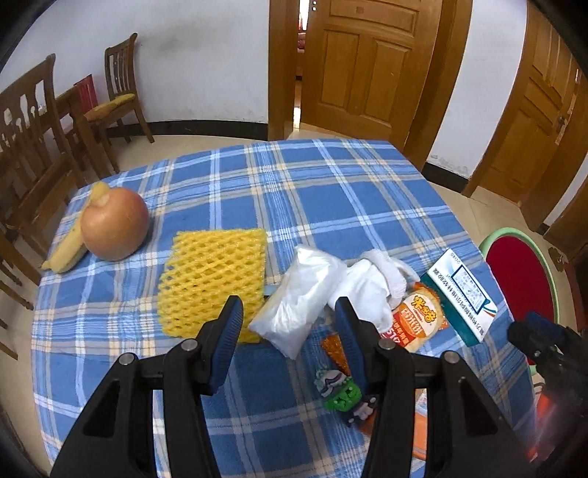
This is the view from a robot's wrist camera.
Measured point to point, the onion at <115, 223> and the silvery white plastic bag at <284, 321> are 16.1 cm apart.
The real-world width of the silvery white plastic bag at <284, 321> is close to 3.0 cm.
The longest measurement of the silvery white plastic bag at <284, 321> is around 6.5 cm.
